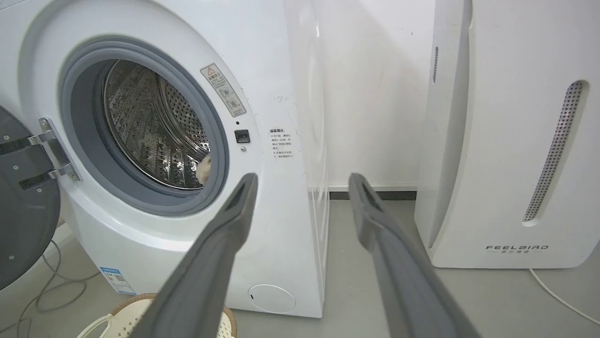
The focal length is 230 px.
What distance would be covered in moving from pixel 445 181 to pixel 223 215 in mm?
600

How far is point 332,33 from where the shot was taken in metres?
0.713

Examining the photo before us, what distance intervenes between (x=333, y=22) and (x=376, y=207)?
2.505 feet

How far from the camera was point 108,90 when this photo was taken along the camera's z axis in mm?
481

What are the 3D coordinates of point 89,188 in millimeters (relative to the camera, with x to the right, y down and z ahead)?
(-465, 47, 496)

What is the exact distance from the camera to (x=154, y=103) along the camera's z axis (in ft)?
2.027

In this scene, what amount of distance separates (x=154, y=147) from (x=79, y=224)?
0.822 feet

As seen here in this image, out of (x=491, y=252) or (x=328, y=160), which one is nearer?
(x=491, y=252)

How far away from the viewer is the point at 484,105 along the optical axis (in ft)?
1.361

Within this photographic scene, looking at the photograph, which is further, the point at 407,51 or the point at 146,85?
the point at 407,51

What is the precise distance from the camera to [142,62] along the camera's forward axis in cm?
34.0

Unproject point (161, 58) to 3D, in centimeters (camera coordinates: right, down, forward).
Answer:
(-20.5, -16.0, 33.6)

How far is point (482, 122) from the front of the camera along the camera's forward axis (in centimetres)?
42.8

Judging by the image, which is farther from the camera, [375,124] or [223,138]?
[375,124]

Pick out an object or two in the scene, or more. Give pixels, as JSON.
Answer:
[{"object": "white cable", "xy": [564, 303]}]

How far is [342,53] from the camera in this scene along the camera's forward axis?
28.89 inches

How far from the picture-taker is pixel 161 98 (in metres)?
0.628

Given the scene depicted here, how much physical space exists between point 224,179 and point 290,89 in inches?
8.42
